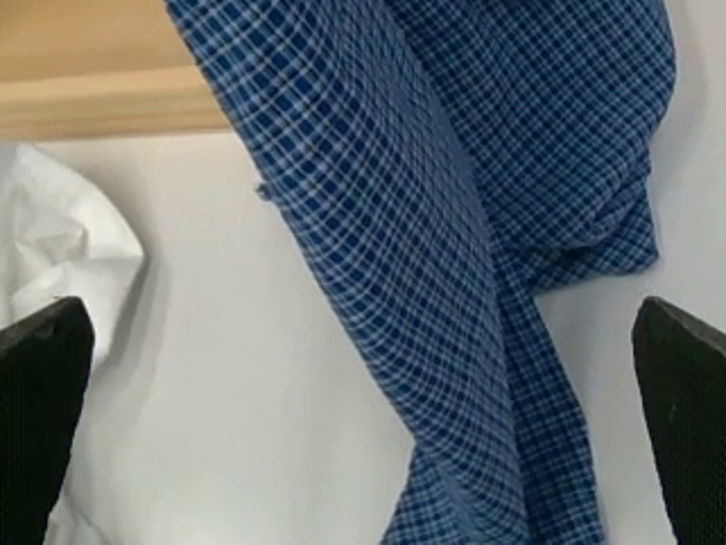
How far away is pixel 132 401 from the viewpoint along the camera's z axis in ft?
1.695

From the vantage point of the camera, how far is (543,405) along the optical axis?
424 mm

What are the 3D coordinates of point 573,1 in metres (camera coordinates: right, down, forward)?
(0.090, -0.115, 0.367)

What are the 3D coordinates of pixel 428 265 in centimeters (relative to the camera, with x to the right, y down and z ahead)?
(2.2, -0.3, 30.0)

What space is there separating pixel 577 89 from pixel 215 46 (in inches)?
8.30

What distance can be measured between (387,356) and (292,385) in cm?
19.8

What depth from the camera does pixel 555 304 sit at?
1.484 ft

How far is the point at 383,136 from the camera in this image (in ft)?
0.872

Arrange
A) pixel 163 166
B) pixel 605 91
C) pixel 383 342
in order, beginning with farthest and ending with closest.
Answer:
pixel 163 166
pixel 605 91
pixel 383 342

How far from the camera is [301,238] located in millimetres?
269

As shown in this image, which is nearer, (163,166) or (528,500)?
(528,500)

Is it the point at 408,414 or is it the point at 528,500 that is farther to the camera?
the point at 528,500

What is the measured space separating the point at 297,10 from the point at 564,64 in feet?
0.607

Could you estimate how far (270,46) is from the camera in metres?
0.228

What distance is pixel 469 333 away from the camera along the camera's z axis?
1.082 feet

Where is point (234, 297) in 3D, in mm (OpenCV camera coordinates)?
(-75, 14, 522)

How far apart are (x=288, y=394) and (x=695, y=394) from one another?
0.375 m

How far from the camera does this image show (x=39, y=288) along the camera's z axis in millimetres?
535

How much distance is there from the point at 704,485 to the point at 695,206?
357mm

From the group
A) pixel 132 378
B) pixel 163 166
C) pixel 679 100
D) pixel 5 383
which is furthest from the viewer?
pixel 163 166

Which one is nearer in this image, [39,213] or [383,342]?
[383,342]

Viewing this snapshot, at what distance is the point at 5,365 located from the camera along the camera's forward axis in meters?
0.116

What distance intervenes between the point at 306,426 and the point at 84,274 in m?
0.169
